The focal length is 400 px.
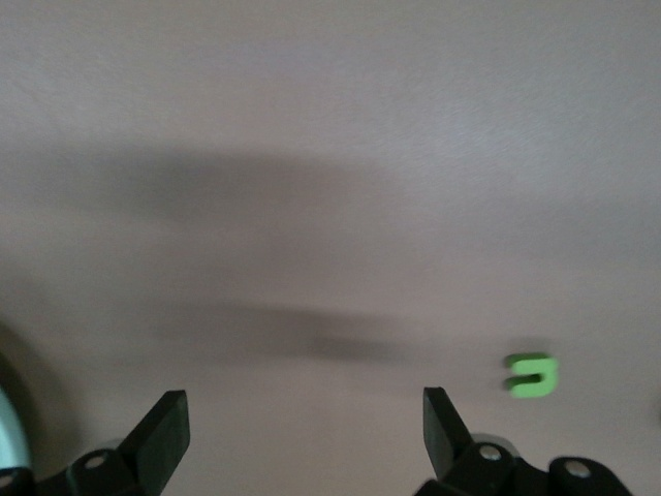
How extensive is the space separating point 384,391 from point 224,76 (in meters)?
0.188

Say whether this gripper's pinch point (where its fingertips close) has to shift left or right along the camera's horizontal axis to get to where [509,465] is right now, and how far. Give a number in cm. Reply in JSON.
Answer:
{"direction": "right", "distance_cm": 5.5}

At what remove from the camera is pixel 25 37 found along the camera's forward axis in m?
0.189

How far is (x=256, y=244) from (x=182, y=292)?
5.0 cm

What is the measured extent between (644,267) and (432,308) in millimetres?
116

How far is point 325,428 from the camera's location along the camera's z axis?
0.236 meters

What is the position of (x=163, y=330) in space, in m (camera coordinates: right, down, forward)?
(-0.094, 0.045, 0.222)

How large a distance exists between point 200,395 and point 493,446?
0.578ft

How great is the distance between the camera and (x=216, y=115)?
196 millimetres

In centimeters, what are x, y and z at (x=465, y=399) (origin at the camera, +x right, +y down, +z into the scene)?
(7.7, 8.7, 23.1)

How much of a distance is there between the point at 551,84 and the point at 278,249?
0.158 meters

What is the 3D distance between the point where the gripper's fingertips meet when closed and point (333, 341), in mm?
61

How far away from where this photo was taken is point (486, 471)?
0.317 ft

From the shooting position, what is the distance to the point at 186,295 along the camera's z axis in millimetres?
217

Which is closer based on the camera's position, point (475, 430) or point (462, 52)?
point (462, 52)

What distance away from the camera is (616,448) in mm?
239

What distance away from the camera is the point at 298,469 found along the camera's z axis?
0.794 feet

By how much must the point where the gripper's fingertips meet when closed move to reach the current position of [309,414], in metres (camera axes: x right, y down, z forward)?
(-0.003, 0.037, 0.070)

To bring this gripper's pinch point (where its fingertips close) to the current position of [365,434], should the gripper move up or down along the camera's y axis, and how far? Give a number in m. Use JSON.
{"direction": "down", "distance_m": 0.050}

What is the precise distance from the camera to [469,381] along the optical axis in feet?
0.751

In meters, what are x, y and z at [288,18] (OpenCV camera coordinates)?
(-0.021, -0.109, 0.187)

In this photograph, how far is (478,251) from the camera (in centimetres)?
21.1

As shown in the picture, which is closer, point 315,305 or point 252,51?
point 252,51

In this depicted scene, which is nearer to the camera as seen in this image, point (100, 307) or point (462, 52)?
point (462, 52)

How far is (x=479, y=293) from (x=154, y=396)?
19.4 cm
